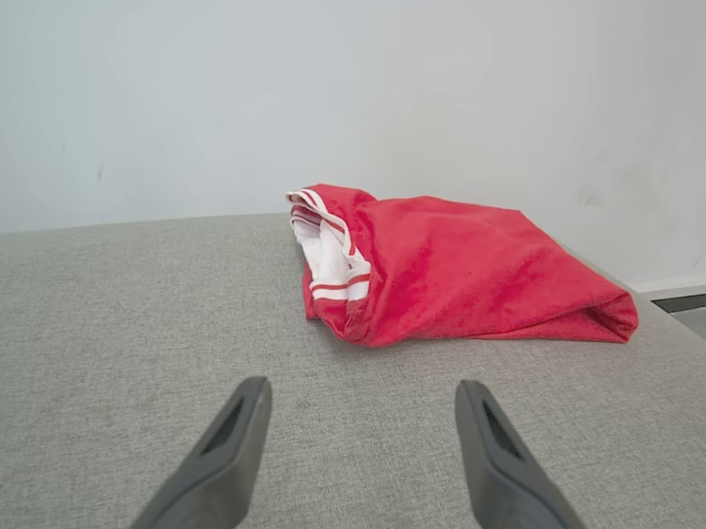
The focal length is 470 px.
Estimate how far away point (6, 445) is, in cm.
20.2
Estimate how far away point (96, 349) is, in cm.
25.2
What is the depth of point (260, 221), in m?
0.409
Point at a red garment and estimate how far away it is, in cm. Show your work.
Location: (427, 266)
Endpoints: (307, 260), (631, 298)
Apparent span = √((631 - 307)² + (298 - 260)²) = 326 px
Physical span ≈ 20.4 cm
Distance = focal length × physical span / apparent span = 470 × 20.4 / 326 = 29.4 cm
